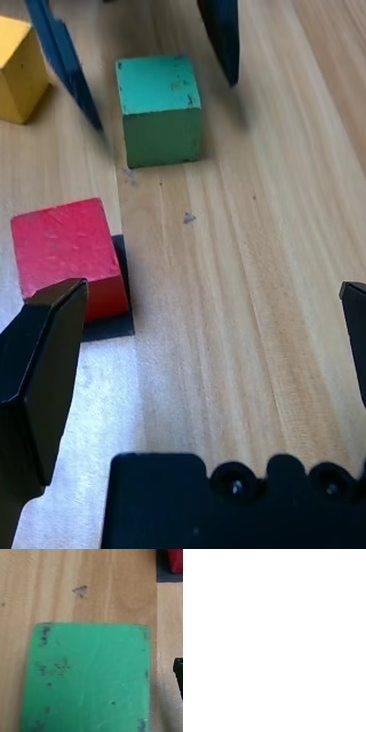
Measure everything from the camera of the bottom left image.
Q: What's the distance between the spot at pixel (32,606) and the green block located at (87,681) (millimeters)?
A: About 74 mm.
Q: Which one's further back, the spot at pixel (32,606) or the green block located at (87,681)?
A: The spot at pixel (32,606).
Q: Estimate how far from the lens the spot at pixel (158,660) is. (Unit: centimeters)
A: About 16.6 cm.
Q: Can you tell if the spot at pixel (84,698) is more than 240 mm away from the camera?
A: No.
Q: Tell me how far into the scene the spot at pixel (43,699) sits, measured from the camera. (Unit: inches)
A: About 4.6 in.
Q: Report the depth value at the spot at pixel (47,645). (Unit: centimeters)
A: About 12.6 cm.
